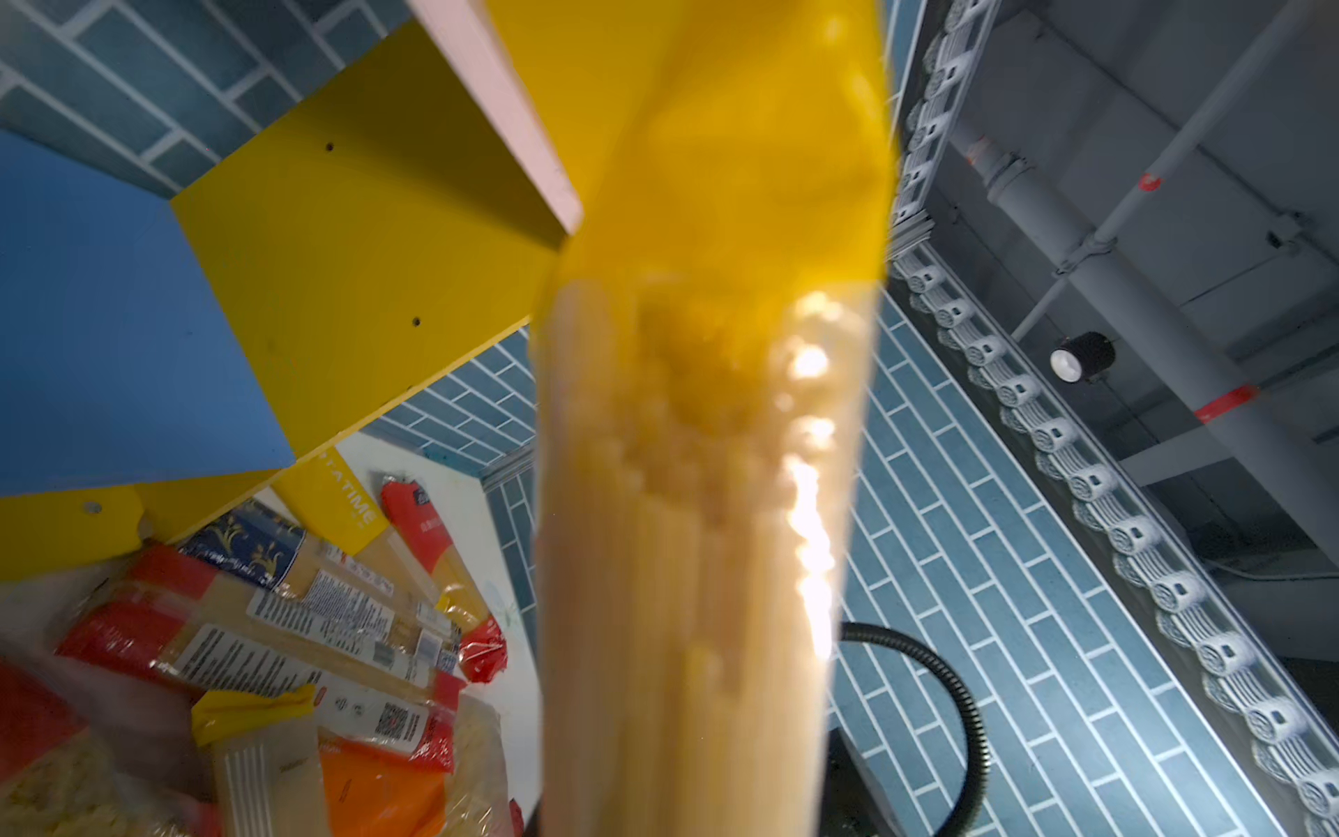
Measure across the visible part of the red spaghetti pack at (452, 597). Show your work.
Actual span ≈ 28.2 cm
Endpoints: (389, 479), (495, 675)
Span in pixels = √((495 − 389)² + (675 − 479)²) = 223 px
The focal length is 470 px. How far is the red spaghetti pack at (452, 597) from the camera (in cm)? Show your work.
Depth = focal length × actual span / span in pixels = 470 × 28.2 / 223 = 59.4 cm
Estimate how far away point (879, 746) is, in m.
0.683
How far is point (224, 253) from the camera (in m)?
0.343
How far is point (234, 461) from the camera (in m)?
0.304
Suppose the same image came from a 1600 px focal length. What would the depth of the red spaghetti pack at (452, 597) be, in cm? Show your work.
Depth = focal length × actual span / span in pixels = 1600 × 28.2 / 223 = 202.3 cm
